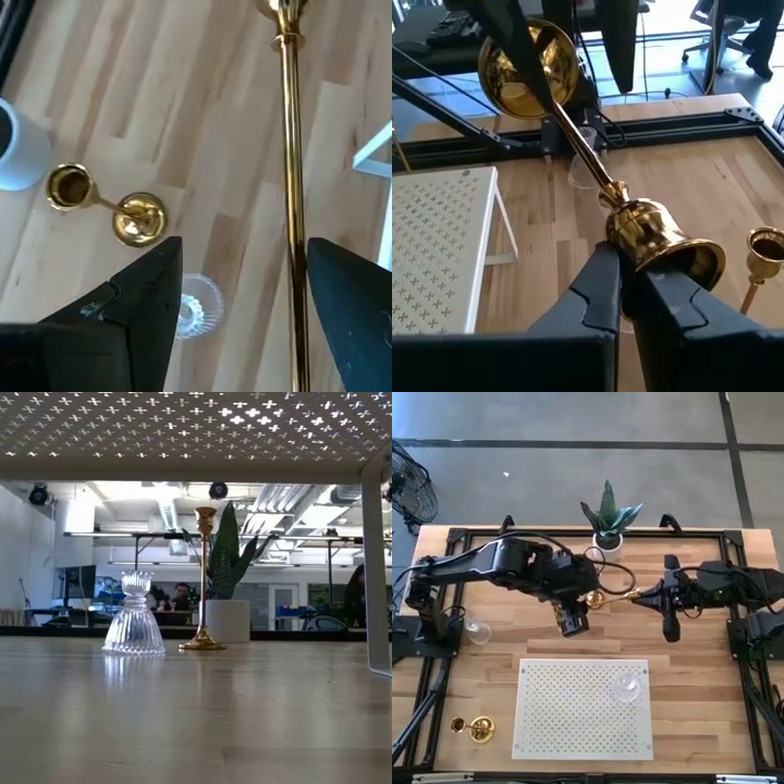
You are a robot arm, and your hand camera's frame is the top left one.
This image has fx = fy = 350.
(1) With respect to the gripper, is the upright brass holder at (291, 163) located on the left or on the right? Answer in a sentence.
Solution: Compared with the jaws, the upright brass holder at (291, 163) is off to the right.
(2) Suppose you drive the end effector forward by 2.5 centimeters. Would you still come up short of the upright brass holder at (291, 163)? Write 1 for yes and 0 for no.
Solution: 0
